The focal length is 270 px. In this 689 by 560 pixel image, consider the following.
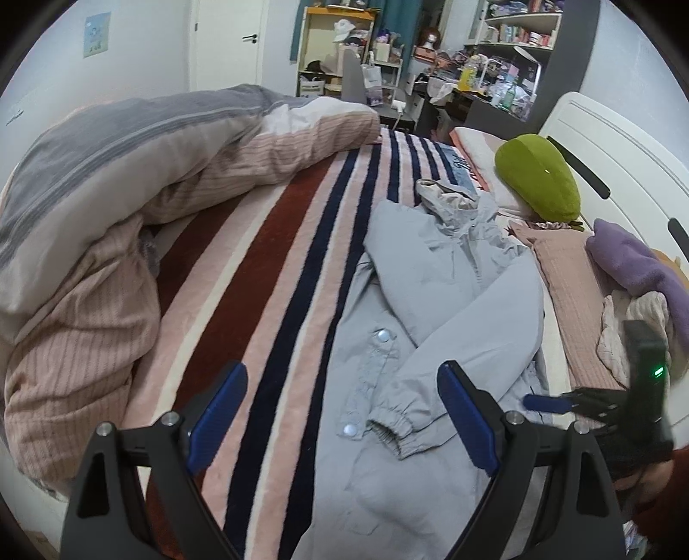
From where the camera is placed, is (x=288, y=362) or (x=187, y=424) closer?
(x=187, y=424)

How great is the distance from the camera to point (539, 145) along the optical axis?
59.0 cm

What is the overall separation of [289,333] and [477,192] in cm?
78.4

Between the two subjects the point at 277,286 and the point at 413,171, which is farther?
the point at 413,171

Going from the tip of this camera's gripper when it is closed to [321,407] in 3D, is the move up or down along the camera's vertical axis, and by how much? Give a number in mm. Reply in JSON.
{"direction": "down", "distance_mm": 114}

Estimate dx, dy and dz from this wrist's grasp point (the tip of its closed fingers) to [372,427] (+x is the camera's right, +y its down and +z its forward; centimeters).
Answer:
(3.7, 13.4, 16.3)

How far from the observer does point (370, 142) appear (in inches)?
33.69

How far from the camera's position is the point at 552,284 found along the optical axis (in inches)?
20.24

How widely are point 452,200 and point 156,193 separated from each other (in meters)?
0.642

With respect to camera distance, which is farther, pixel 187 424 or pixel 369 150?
pixel 369 150

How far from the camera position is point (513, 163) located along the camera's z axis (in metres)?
0.664

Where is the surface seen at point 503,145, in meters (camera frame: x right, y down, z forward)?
(0.568, -0.513, 0.700)

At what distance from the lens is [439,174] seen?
0.806 meters

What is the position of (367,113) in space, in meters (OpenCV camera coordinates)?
(0.077, -0.556, 0.689)

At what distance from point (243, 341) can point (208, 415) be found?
0.294 meters

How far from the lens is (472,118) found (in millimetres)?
1014

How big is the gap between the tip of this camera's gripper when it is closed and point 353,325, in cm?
25.1

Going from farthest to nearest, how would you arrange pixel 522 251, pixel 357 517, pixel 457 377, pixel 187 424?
pixel 522 251 > pixel 357 517 > pixel 457 377 > pixel 187 424

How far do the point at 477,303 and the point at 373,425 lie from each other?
0.863 ft

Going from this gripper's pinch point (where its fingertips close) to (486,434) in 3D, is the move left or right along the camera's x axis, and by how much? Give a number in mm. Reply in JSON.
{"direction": "right", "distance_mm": 46}

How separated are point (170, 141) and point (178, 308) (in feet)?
0.835

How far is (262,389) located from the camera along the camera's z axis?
0.313 meters

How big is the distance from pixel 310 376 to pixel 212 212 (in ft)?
1.320

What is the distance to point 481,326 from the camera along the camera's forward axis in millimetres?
380

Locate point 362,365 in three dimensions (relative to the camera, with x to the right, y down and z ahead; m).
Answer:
(0.026, 0.101, 0.348)

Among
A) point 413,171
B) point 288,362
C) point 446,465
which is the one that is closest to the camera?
point 446,465

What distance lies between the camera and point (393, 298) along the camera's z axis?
386 mm
